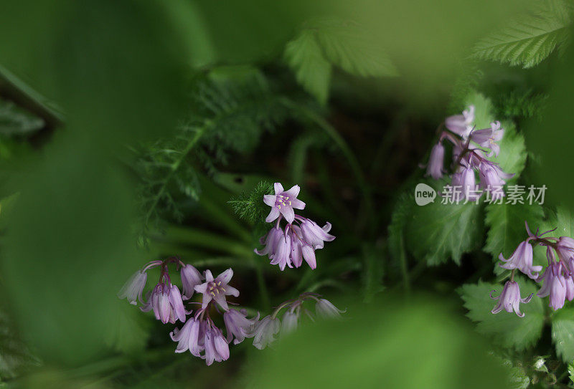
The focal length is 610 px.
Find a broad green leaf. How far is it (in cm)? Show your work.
Pixel: (336, 53)
Edges: (285, 56), (384, 53)
Apparent size = sqrt((384 - 285)^2 + (56 - 53)^2) = 99 px
Actual size: about 5.8 cm
Depth = focal length * actual size / apparent size = 610 * 5.8 / 99 = 35.7 cm
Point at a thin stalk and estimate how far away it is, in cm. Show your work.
Pixel: (404, 264)
Edges: (401, 232), (407, 291)
Apparent size = sqrt((407 - 401)^2 + (291 - 232)^2) = 59 px
Actual size: about 3.6 cm
Depth = focal length * actual size / apparent size = 610 * 3.6 / 59 = 37.2 cm
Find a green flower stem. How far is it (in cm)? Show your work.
Pixel: (345, 153)
Edges: (285, 99), (375, 221)
Apparent size = sqrt((375 - 285)^2 + (221 - 99)^2) = 152 px
Actual size: about 10.9 cm
Depth = focal length * actual size / apparent size = 610 * 10.9 / 152 = 43.7 cm
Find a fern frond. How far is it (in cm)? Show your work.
Pixel: (205, 140)
Edges: (140, 206), (265, 80)
Apparent size = sqrt((265 - 140)^2 + (206 - 80)^2) = 177 px
Actual size: about 11.7 cm
Depth = focal length * actual size / apparent size = 610 * 11.7 / 177 = 40.3 cm
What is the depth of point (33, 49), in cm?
17.3
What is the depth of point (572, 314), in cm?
35.1
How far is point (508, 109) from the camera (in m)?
0.357
